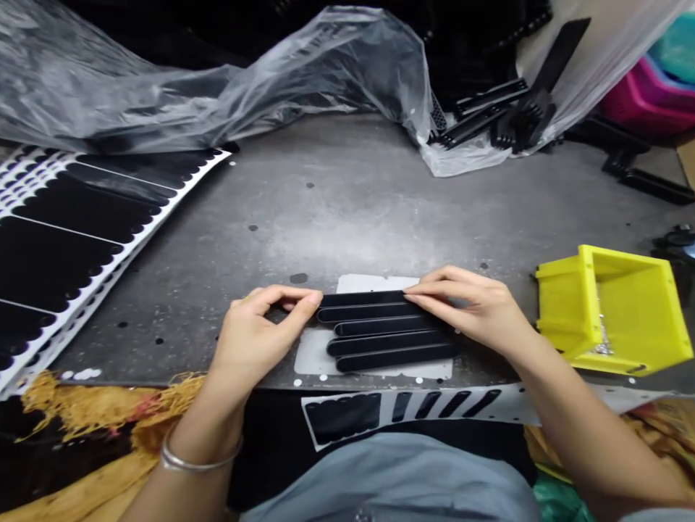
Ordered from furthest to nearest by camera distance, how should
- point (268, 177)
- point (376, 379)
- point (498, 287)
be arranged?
point (268, 177) > point (376, 379) > point (498, 287)

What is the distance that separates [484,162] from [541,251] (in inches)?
8.47

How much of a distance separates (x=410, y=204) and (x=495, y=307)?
22.8cm

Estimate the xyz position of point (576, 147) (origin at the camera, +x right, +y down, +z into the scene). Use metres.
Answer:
(0.441, -0.288, 0.398)

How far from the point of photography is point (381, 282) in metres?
0.296

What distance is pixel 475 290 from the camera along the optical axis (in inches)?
7.72

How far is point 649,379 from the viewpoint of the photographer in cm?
26.0

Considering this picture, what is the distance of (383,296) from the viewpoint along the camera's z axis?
29.1 centimetres

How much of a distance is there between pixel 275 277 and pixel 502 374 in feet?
1.055

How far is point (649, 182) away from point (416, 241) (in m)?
0.480

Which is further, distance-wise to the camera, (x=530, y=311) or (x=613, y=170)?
(x=613, y=170)

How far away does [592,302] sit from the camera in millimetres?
216

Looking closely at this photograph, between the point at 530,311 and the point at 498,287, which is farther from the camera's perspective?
the point at 530,311

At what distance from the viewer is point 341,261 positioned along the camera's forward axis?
1.007 feet

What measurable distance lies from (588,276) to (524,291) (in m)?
0.081

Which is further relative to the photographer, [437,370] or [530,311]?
[530,311]

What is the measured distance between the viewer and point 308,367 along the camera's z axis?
26.1cm

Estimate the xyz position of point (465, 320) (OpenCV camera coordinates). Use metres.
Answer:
(0.112, 0.074, 0.206)

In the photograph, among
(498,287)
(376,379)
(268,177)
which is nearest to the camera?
(498,287)

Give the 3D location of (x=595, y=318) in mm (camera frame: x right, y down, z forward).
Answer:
(256, 78, 210)

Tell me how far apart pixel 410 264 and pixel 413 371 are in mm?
171

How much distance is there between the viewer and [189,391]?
0.225 meters

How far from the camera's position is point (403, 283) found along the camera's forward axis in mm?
297
